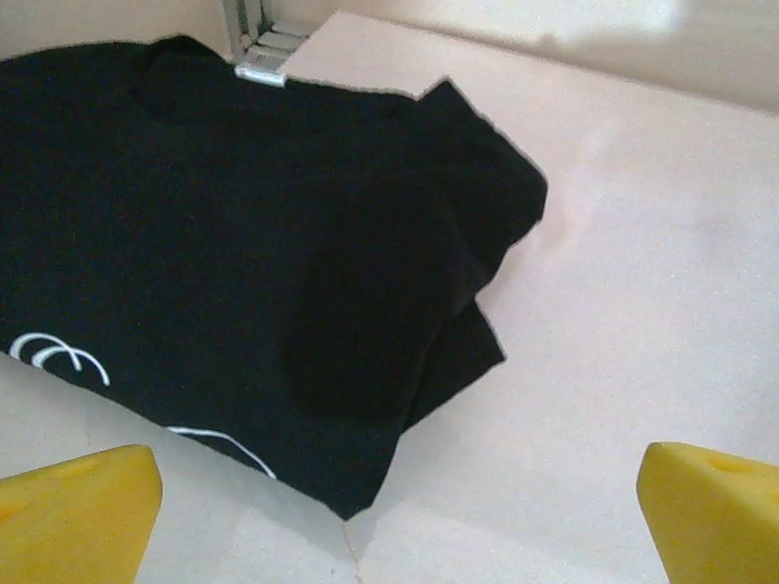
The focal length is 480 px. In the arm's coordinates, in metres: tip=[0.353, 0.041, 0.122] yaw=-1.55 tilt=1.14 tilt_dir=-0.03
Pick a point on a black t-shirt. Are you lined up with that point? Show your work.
Black t-shirt: pixel (203, 273)
Where the gripper would land if lowered straight down: (367, 568)
Gap right in the image ≈ -0.061 m
Gap up in the image ≈ 0.073 m
Image right, in the arm's axes = (cos(yaw), sin(yaw)) = (cos(-1.55), sin(-1.55)) = (0.021, -1.000)
Image up, in the arm's axes = (-sin(yaw), cos(yaw)) = (1.000, 0.021)
Move = gap right * image right + gap up * image up = -0.061 * (0.021, -1.000) + 0.073 * (1.000, 0.021) = (0.072, 0.063) m
Goal = tip + move = (0.353, 0.041) + (0.072, 0.063) = (0.425, 0.104) m
Distance to move = sqrt(0.072^2 + 0.063^2) = 0.096 m
Lined up (within 0.02 m)? 0.096 >= 0.02, so no
